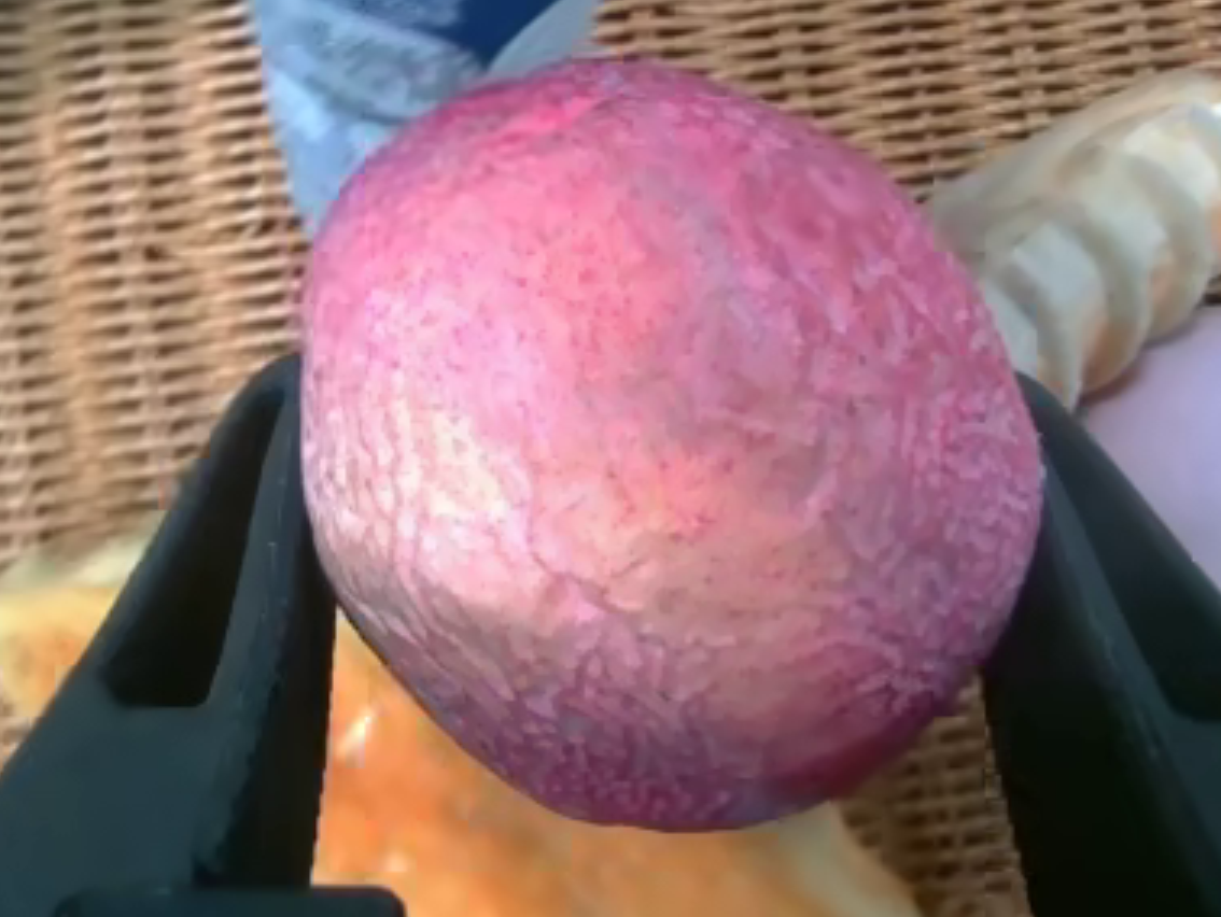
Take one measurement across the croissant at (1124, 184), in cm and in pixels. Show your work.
Actual size ~ 4.0 cm
Edge pixels: (1081, 110), (1195, 305)
Size in the image = sqrt((1195 - 1081)**2 + (305 - 110)**2) = 226 px
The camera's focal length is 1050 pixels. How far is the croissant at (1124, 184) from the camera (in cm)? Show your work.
Distance = focal length * actual size / size in the image = 1050 * 4.0 / 226 = 18.6 cm
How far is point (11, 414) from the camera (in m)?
0.211
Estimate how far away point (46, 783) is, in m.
0.078
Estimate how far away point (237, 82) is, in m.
0.228
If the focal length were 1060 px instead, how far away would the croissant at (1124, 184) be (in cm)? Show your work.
Distance = focal length * actual size / size in the image = 1060 * 4.0 / 226 = 18.8 cm
